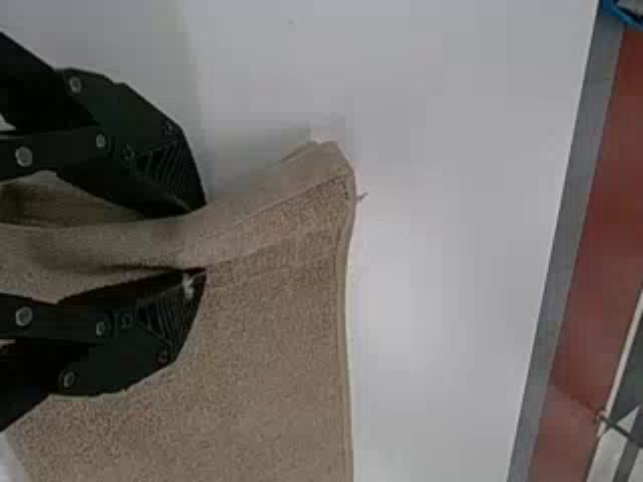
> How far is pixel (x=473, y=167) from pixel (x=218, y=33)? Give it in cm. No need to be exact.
17 cm
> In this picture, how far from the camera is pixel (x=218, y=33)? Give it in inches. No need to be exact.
7 in
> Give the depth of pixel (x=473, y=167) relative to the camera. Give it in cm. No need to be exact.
27 cm
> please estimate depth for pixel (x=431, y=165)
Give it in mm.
256 mm
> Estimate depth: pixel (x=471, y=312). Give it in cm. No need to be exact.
33 cm
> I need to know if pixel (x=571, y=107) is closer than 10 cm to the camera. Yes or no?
No
